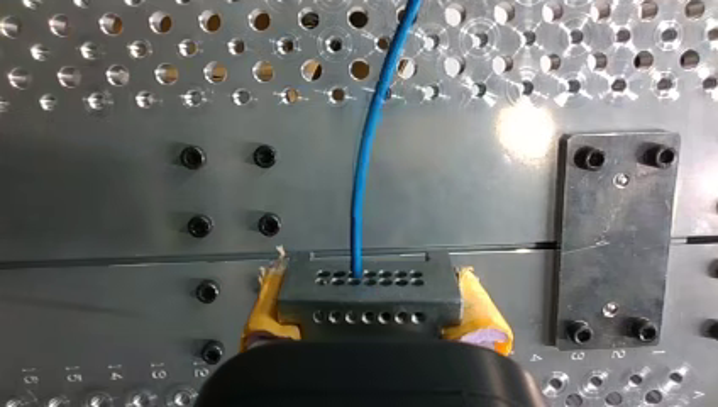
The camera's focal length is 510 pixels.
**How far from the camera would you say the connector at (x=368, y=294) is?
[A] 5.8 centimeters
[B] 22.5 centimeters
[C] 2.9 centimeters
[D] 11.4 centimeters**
[D] 11.4 centimeters

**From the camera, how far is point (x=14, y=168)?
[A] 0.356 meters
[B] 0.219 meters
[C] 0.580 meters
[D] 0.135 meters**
[B] 0.219 meters

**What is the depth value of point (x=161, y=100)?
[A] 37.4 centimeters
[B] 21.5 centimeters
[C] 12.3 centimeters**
[B] 21.5 centimeters

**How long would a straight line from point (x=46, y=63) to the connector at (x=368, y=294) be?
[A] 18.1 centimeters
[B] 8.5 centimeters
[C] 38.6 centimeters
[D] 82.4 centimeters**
[A] 18.1 centimeters

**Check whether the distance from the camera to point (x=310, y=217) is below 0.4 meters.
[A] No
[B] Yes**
[B] Yes

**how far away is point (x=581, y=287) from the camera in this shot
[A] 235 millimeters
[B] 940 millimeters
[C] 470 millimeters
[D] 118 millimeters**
[A] 235 millimeters

